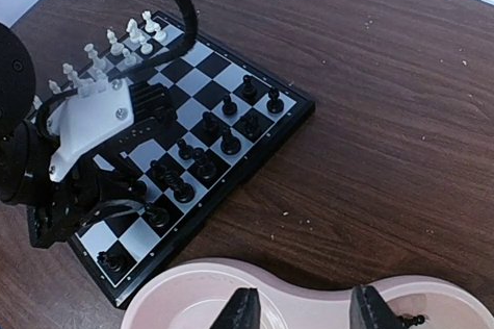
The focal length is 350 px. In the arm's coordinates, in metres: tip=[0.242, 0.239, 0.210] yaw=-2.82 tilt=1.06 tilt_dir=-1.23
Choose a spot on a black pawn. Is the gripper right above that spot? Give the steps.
Black pawn: at (275, 104)
Going straight down, the gripper lands at: (315, 326)
Offset right in the image ≈ -0.035 m
Offset up in the image ≈ 0.212 m
Image right, in the arm's axes = (cos(yaw), sin(yaw)) = (cos(-2.82), sin(-2.82)) = (-0.949, -0.316)
Image up, in the arm's axes = (-sin(yaw), cos(yaw)) = (0.316, -0.949)
Move = offset right · image right + offset up · image up = -0.035 · (-0.949, -0.316) + 0.212 · (0.316, -0.949) = (0.100, -0.190) m
Target = tip + move = (0.242, 0.239) + (0.100, -0.190) = (0.342, 0.049) m
Length of the move = √(0.100² + (-0.190)²) = 0.215 m
Lined up (within 0.02 m)? 0.215 ≥ 0.02, so no
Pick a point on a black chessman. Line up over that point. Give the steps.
Black chessman: at (205, 167)
Going straight down, the gripper lands at: (315, 326)
Offset right in the image ≈ -0.097 m
Offset up in the image ≈ 0.140 m
Image right, in the arm's axes = (cos(yaw), sin(yaw)) = (cos(-2.82), sin(-2.82)) = (-0.949, -0.316)
Image up, in the arm's axes = (-sin(yaw), cos(yaw)) = (0.316, -0.949)
Move = offset right · image right + offset up · image up = -0.097 · (-0.949, -0.316) + 0.140 · (0.316, -0.949) = (0.136, -0.102) m
Target = tip + move = (0.242, 0.239) + (0.136, -0.102) = (0.378, 0.137) m
Length of the move = √(0.136² + (-0.102)²) = 0.170 m
Lined up to begin with (within 0.02 m)? 0.170 ≥ 0.02, so no
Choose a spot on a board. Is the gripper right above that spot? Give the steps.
Board: at (209, 73)
Going straight down, the gripper lands at: (315, 326)
Offset right in the image ≈ -0.114 m
Offset up in the image ≈ 0.263 m
Image right, in the arm's axes = (cos(yaw), sin(yaw)) = (cos(-2.82), sin(-2.82)) = (-0.949, -0.316)
Image up, in the arm's axes = (-sin(yaw), cos(yaw)) = (0.316, -0.949)
Move = offset right · image right + offset up · image up = -0.114 · (-0.949, -0.316) + 0.263 · (0.316, -0.949) = (0.191, -0.214) m
Target = tip + move = (0.242, 0.239) + (0.191, -0.214) = (0.433, 0.025) m
Length of the move = √(0.191² + (-0.214)²) = 0.287 m
Lined up (within 0.02 m)? 0.287 ≥ 0.02, so no
